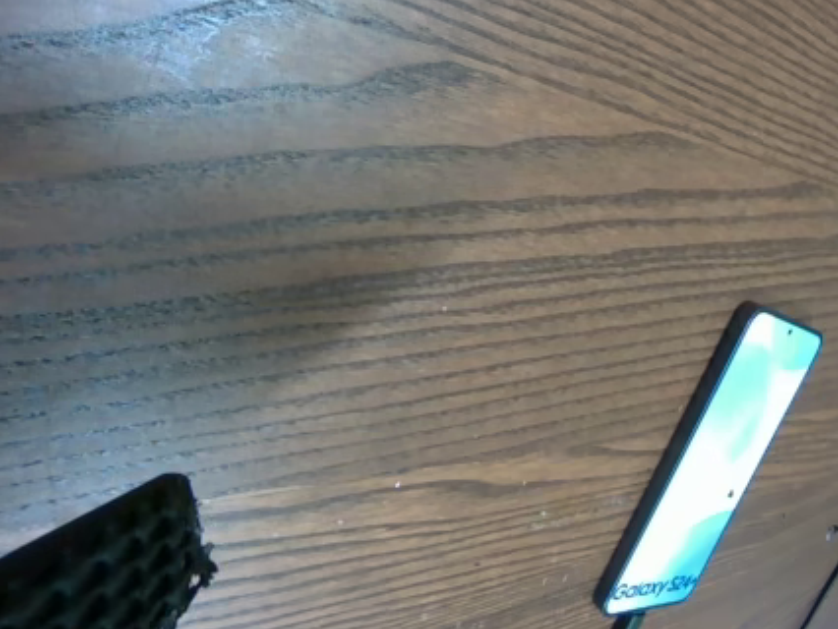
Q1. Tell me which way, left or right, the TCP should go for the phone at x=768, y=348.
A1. Pretty sure it's right.

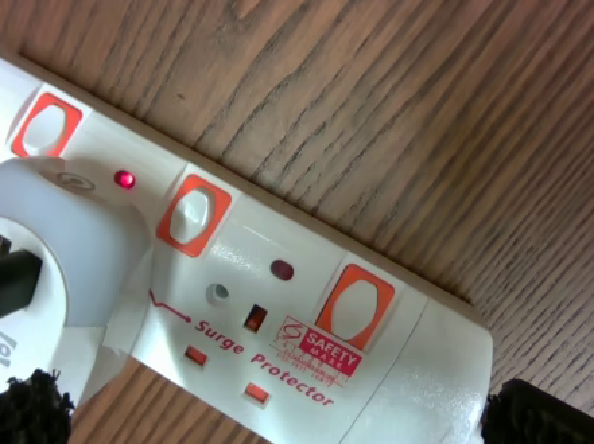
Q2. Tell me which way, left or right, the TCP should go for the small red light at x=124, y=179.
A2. Pretty sure it's left.

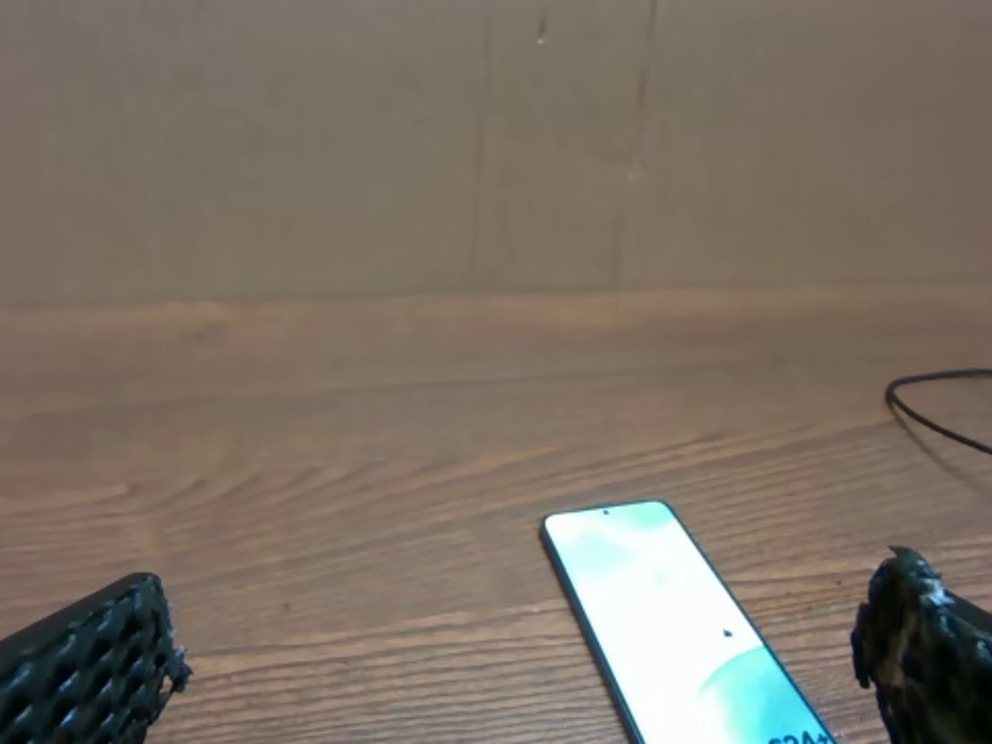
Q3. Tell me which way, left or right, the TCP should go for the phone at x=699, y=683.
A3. Pretty sure it's right.

